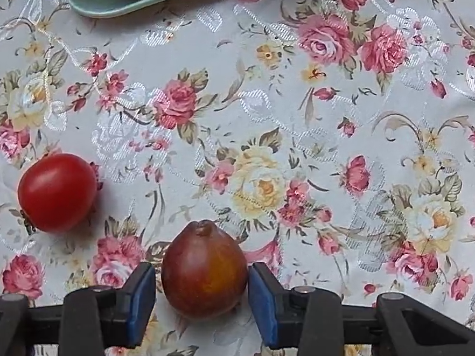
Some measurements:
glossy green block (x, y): Not in view.
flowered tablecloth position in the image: [354, 89]
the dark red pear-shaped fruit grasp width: 35 mm.
